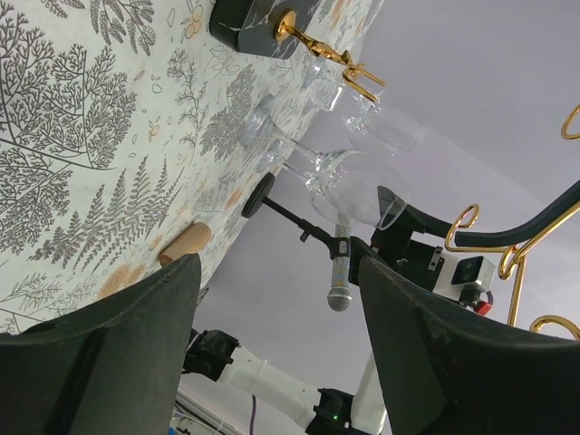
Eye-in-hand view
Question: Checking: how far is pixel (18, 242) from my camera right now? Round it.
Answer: about 17 centimeters

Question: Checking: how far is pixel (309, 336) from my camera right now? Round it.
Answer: about 101 centimeters

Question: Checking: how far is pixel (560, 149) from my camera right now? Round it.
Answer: about 83 centimeters

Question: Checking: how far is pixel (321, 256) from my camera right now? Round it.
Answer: about 102 centimeters

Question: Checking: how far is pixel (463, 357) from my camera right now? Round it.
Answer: about 7 centimeters

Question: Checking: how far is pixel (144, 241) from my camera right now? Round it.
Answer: about 32 centimeters

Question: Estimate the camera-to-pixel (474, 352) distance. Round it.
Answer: about 6 centimeters

